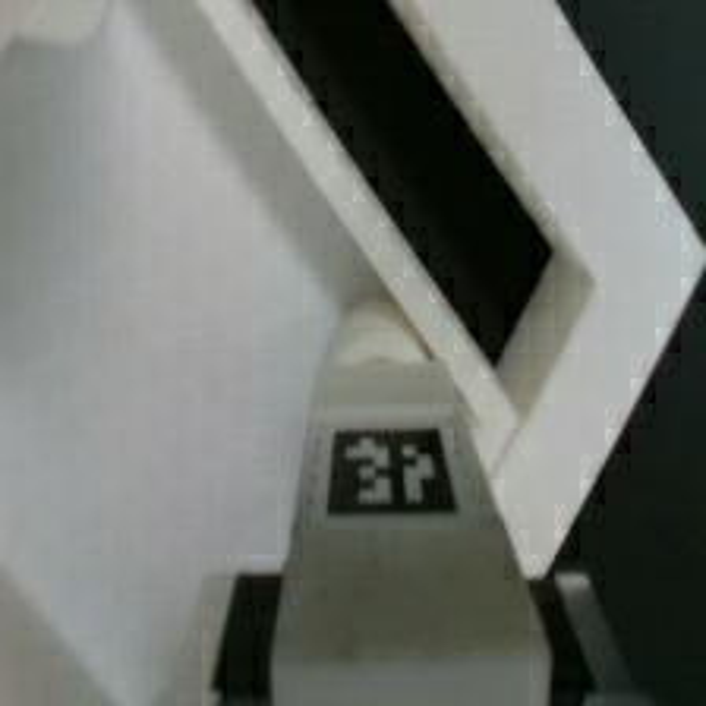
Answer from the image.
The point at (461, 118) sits 5.6in from the camera.
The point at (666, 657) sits 6.6in from the camera.
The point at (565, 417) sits 4.9in from the camera.
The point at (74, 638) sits 6.6in from the camera.
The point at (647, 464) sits 6.2in from the camera.
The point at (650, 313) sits 4.8in from the camera.
